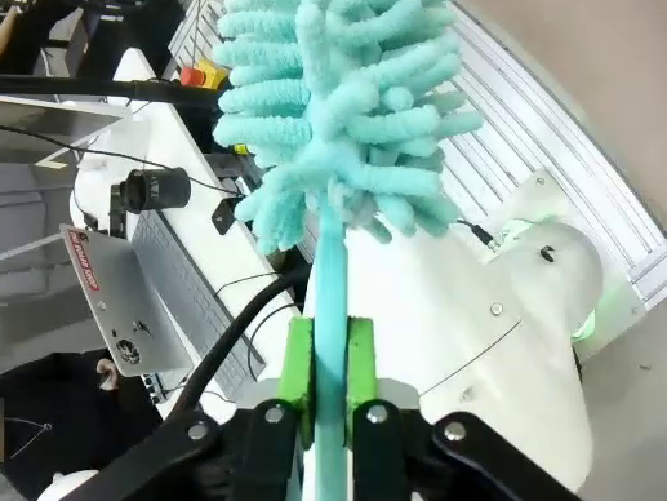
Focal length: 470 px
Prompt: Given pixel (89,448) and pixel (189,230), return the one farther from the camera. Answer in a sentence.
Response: Of pixel (89,448) and pixel (189,230), the camera is farther from pixel (89,448).

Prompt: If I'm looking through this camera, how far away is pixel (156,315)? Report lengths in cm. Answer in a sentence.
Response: Pixel (156,315) has a depth from the camera of 93.5 centimetres.

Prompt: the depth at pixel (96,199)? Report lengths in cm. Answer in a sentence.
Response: In this image, the depth of pixel (96,199) is roughly 112.2 centimetres.

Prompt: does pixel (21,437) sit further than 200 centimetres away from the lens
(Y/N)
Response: N

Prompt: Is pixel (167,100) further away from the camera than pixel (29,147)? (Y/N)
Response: N

